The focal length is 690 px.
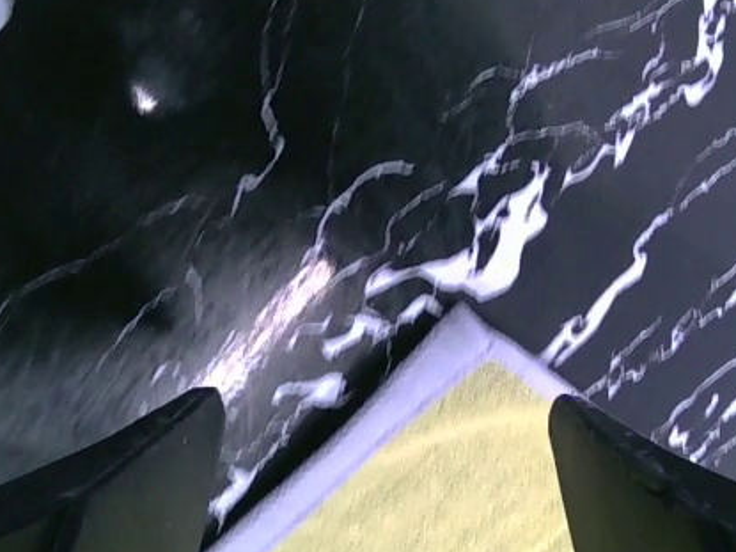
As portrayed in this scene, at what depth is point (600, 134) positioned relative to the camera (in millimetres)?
190

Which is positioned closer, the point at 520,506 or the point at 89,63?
the point at 89,63

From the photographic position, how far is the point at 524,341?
21.5 cm

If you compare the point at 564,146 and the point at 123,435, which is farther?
the point at 564,146

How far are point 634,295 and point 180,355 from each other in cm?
15.0

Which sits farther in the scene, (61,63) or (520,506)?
(520,506)

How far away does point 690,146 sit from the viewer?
20.8cm

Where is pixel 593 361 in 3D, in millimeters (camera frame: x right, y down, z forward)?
(78, 30, 236)

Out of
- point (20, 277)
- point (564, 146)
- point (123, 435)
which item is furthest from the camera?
point (564, 146)

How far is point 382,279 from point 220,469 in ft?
0.219

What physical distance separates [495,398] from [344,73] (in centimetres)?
11.2

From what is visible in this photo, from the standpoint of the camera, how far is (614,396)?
0.253m

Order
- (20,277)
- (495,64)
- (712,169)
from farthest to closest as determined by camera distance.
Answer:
(712,169) → (495,64) → (20,277)

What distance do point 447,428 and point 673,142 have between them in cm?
10.9

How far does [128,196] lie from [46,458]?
66 mm

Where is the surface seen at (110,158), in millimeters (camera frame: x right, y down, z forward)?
(-49, -22, 136)

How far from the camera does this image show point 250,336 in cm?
16.8

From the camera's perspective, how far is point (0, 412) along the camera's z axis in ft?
0.489

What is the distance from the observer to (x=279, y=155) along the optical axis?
0.494 ft

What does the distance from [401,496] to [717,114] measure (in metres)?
0.153

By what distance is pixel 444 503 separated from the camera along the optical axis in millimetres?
231

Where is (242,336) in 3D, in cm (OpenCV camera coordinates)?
(-3.0, 1.5, 16.7)

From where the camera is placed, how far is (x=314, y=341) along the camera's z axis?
0.584 ft
